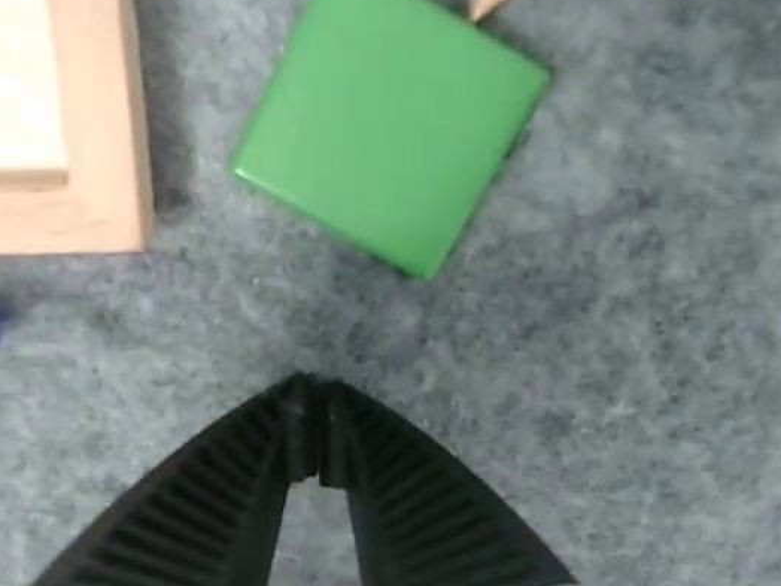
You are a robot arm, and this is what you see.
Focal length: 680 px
[INFO] the green square est. width: 0.035 m
[INFO] the green square depth: 0.096 m
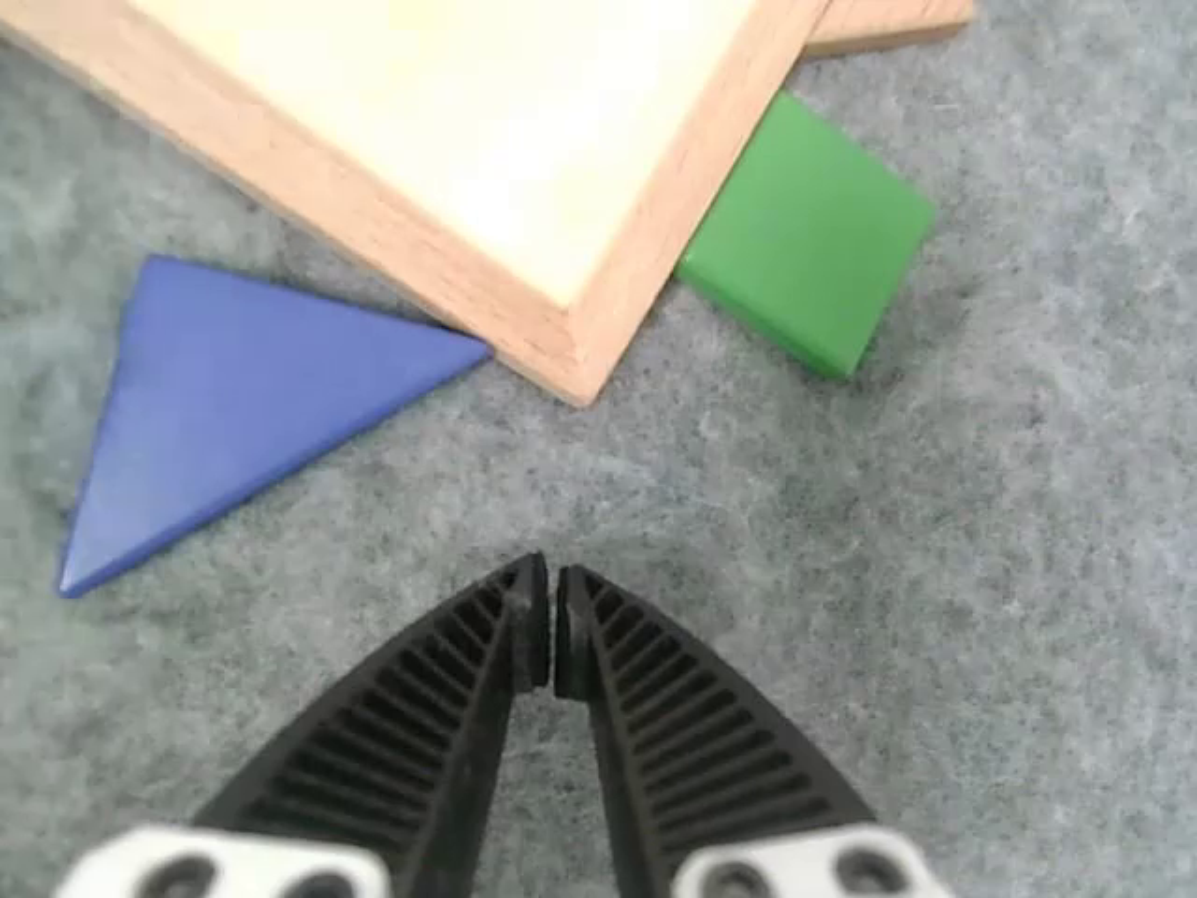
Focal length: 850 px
[INFO] the green square depth: 0.138 m
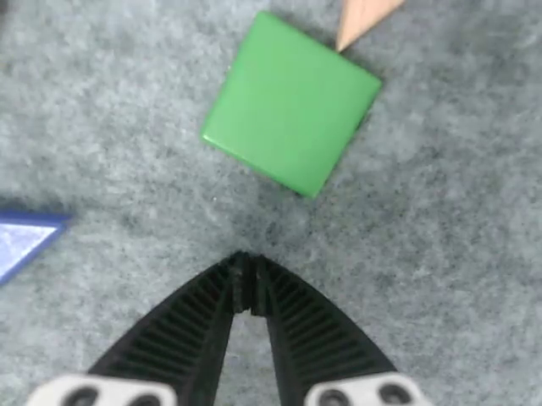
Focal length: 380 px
[INFO] the green square depth: 0.096 m
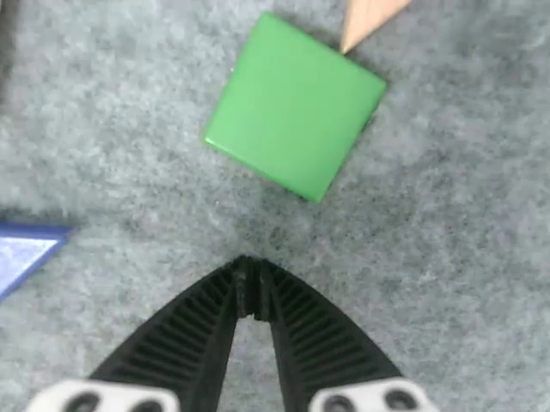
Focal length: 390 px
[INFO] the green square depth: 0.096 m
